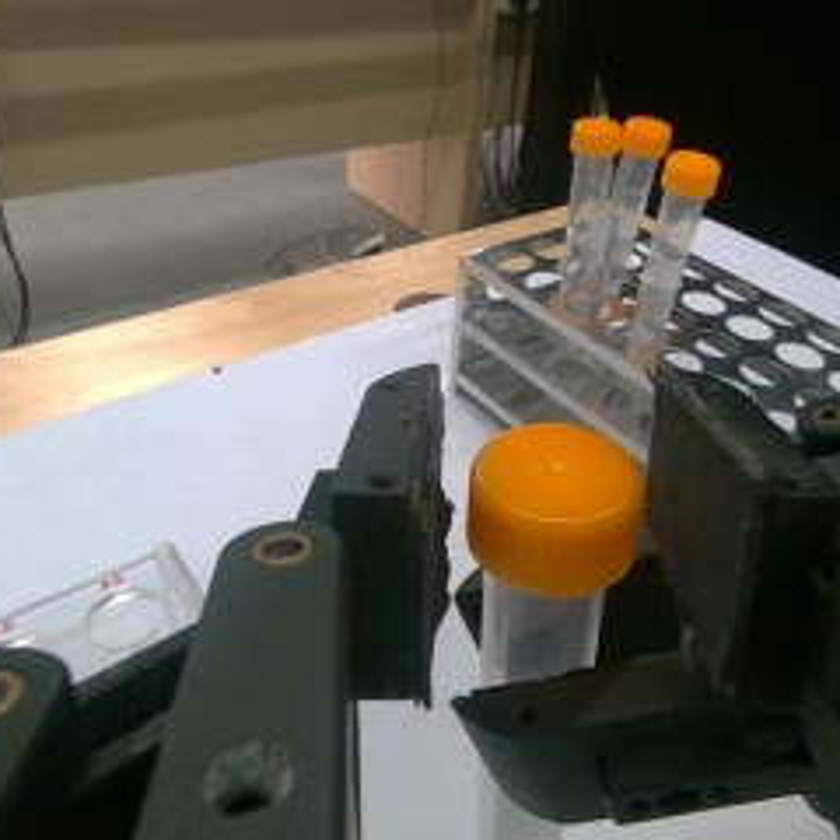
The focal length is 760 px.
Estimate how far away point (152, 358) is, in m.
0.414
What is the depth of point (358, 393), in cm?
36.9
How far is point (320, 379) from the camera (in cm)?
37.6
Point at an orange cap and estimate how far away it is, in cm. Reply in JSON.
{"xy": [558, 509], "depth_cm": 8.9}
